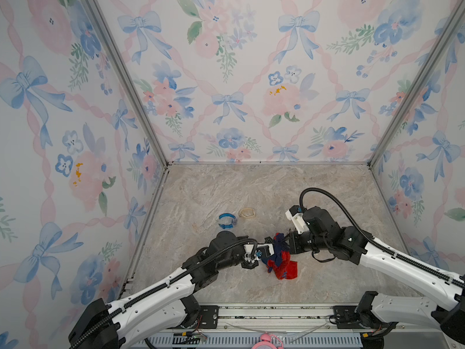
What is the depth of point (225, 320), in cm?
75.9
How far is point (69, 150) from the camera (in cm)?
61.5
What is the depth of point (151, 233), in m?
0.97
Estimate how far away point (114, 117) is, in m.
0.84
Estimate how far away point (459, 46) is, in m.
0.74
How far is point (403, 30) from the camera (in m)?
0.78
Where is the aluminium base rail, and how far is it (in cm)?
(237, 318), 76.7 cm
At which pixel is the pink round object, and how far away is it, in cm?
(271, 338), 72.2 cm
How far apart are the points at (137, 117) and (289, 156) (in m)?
0.79
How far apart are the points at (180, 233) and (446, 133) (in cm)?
112.0
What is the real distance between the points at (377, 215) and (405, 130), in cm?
41.9
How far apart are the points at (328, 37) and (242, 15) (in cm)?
32.2
